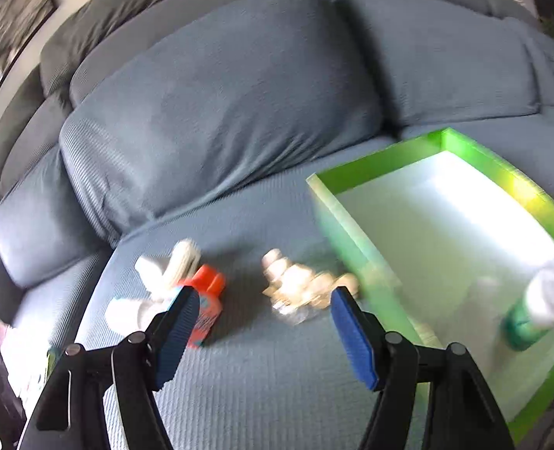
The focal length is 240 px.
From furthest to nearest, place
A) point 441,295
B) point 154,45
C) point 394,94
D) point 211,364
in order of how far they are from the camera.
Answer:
point 394,94
point 154,45
point 211,364
point 441,295

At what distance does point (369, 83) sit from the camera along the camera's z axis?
372mm

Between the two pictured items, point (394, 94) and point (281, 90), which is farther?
point (394, 94)

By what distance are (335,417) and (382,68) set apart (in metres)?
0.534

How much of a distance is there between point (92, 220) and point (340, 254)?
1.870 ft

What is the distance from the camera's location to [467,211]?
214mm

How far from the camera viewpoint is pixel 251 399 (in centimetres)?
16.4

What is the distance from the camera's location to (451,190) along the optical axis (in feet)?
0.796

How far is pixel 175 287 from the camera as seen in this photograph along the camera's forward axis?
24.4 centimetres

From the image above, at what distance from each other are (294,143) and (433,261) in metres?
0.281

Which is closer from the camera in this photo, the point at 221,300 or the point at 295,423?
the point at 295,423

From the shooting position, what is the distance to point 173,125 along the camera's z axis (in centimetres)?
34.9

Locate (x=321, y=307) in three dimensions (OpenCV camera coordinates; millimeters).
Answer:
(42, 76, 210)

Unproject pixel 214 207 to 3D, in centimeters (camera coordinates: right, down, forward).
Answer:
(-11.2, -3.2, 42.1)

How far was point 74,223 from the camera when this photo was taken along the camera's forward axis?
1.461ft

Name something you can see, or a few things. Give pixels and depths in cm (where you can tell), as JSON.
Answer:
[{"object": "green-and-white bottle", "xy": [538, 309]}, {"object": "green box", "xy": [375, 169], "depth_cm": 24.1}, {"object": "red inhaler", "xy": [208, 297], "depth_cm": 22.8}]

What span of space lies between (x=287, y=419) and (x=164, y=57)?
52.0 centimetres

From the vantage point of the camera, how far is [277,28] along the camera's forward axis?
28.7 cm
